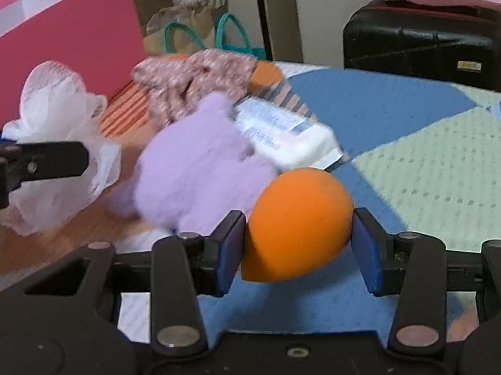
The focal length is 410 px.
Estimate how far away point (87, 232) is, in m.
0.219
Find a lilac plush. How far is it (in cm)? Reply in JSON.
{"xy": [200, 166], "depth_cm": 20.7}
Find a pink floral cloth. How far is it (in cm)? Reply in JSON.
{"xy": [189, 79], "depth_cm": 27.1}
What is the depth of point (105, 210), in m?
0.233
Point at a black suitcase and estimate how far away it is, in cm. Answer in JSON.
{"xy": [428, 41], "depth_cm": 75.0}
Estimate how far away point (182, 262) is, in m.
0.087
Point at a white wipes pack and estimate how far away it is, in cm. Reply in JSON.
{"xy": [287, 133], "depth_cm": 24.4}
